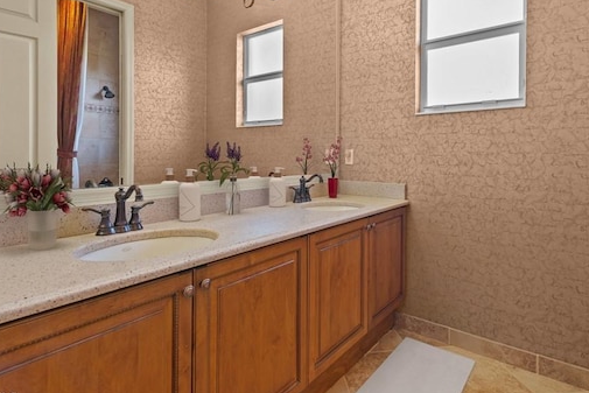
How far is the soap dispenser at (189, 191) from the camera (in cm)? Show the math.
Opposite edges: (190, 168), (189, 221)
True span ≈ 23.9 cm
Span in the image = √((190 − 189)² + (221 − 168)²) = 53 px
Focal length ≈ 340 px
Depth = focal length × true span ÷ span in the image = 340 × 23.9 ÷ 53 = 153.3 cm
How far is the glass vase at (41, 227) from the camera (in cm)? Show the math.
Opposite edges: (43, 210), (43, 249)
True span ≈ 12.3 cm
Span in the image = 249 − 210 = 39 px
Depth = focal length × true span ÷ span in the image = 340 × 12.3 ÷ 39 = 107.2 cm
